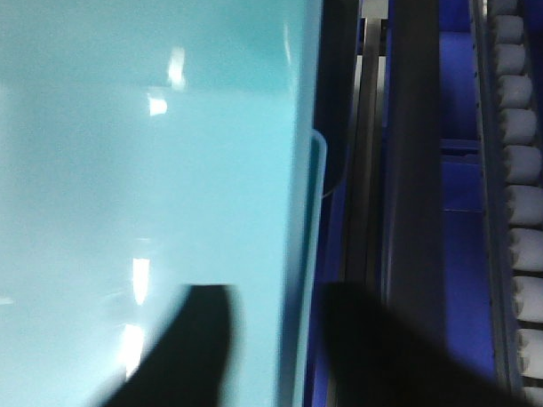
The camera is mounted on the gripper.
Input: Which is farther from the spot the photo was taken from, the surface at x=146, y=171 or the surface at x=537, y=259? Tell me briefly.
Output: The surface at x=537, y=259 sits farther back.
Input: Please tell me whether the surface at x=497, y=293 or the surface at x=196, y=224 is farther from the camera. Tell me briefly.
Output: The surface at x=497, y=293 is further away.
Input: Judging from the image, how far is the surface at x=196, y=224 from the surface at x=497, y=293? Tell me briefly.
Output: Just about 9.3 inches.
